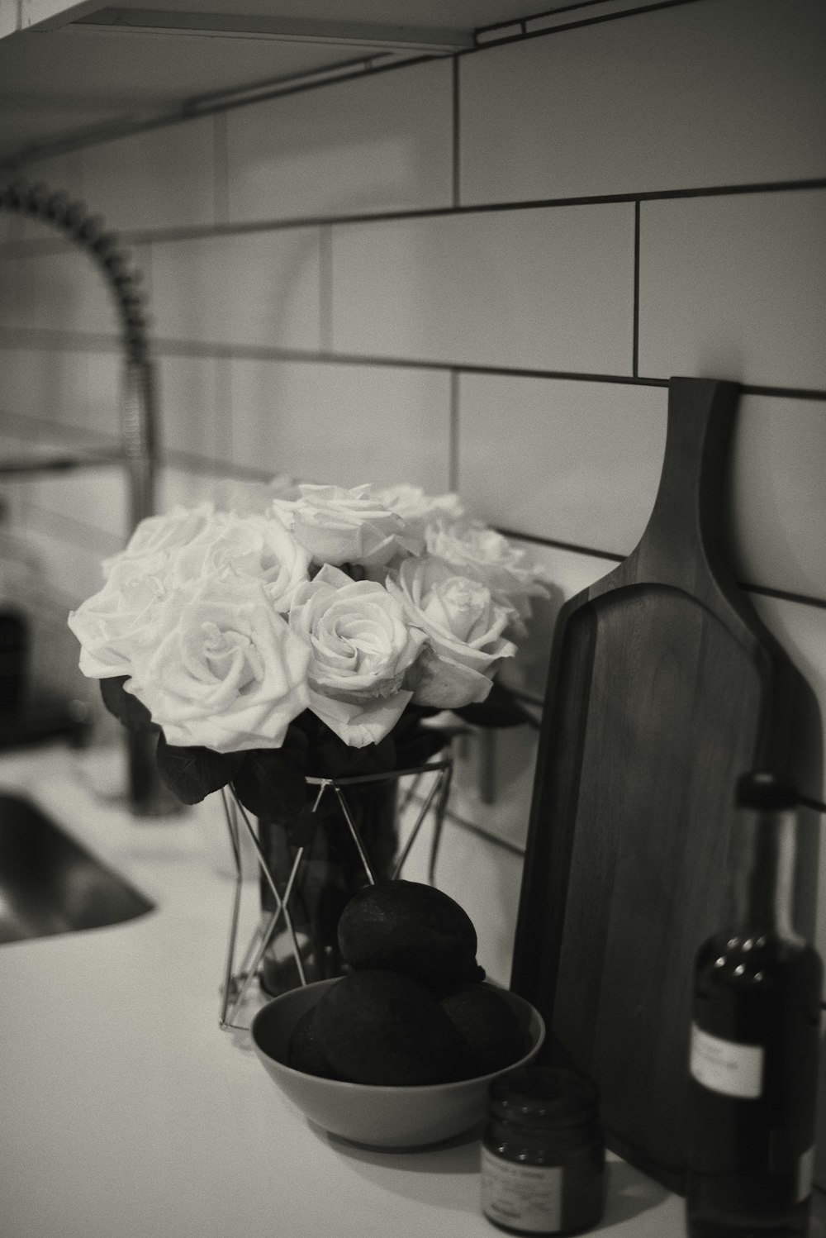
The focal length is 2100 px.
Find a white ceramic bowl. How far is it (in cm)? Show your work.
Location: (371, 1098)
Endpoints: (263, 1064), (487, 1101)
Span in the image = sqrt((487 - 263)^2 + (1101 - 1064)^2) = 227 px
Actual span ≈ 12.2 cm
Depth = focal length * actual span / span in the image = 2100 * 12.2 / 227 = 112.9 cm
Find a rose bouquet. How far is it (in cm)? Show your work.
Location: (303, 638)
Endpoints: (84, 671), (544, 593)
Span in the image = sqrt((544 - 84)^2 + (671 - 593)^2) = 467 px
Actual span ≈ 26.5 cm
Depth = focal length * actual span / span in the image = 2100 * 26.5 / 467 = 119.2 cm
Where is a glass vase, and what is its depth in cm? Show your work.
Location: (320, 873)
Endpoints: (219, 1024), (449, 754)
Span in the image = sqrt((449 - 219)^2 + (1024 - 754)^2) = 355 px
Actual span ≈ 21.6 cm
Depth = focal length * actual span / span in the image = 2100 * 21.6 / 355 = 127.8 cm
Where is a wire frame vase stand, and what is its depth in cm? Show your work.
Location: (281, 910)
Endpoints: (219, 1014), (449, 757)
Span in the image = sqrt((449 - 219)^2 + (1014 - 757)^2) = 345 px
Actual span ≈ 21.7 cm
Depth = focal length * actual span / span in the image = 2100 * 21.7 / 345 = 132.1 cm
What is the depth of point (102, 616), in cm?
121.6
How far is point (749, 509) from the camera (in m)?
1.14
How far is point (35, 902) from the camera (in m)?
1.66
